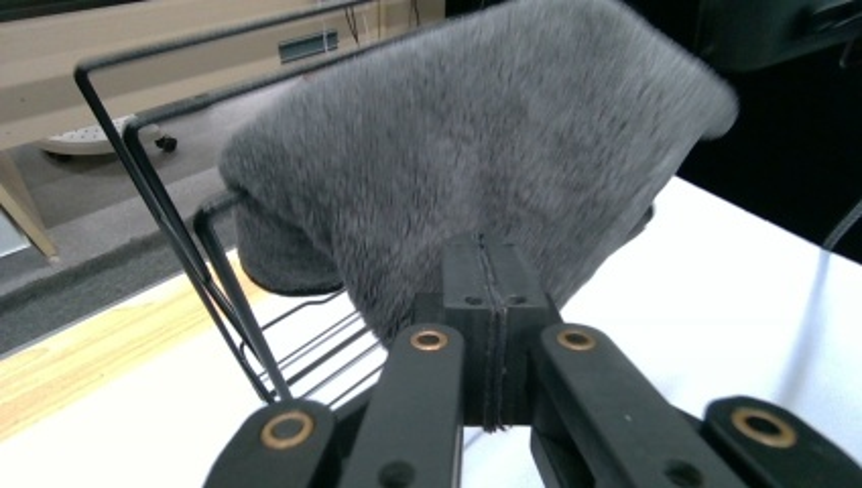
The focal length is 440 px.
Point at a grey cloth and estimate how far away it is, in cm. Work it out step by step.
Pixel: (513, 127)
Edges: (239, 246), (730, 94)
Span in the image = √((730 - 239)² + (246 - 94)²) = 514 px
Real span ≈ 17.0 cm
Distance = focal length · real span / span in the image = 440 · 17.0 / 514 = 14.6 cm
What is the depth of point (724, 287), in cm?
45.1
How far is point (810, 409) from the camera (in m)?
0.36
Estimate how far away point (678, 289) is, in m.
0.45
